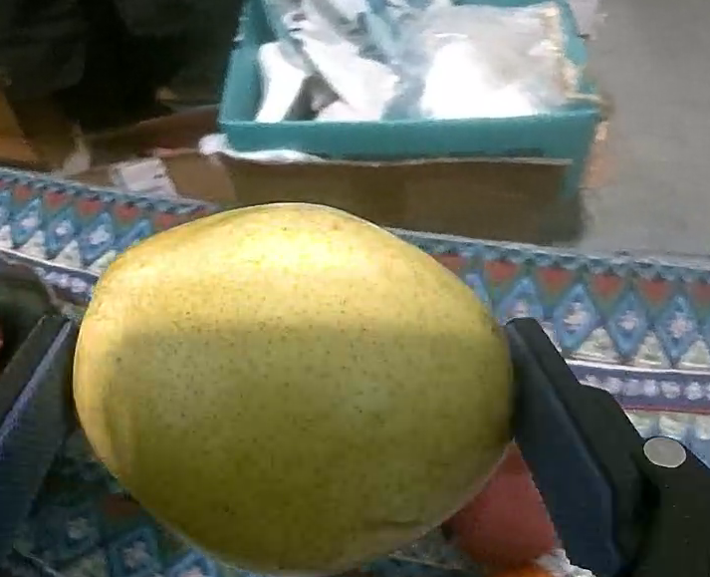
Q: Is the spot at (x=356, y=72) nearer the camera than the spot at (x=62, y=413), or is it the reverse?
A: the spot at (x=62, y=413)
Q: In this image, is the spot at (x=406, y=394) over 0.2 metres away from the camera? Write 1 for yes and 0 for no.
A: 0
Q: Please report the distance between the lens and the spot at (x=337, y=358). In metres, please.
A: 0.088 metres
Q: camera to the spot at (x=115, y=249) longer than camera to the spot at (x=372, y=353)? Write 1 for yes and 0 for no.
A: 1
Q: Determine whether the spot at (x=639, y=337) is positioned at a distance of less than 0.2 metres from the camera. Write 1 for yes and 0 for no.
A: 0
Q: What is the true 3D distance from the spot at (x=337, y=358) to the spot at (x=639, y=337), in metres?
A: 0.335 metres
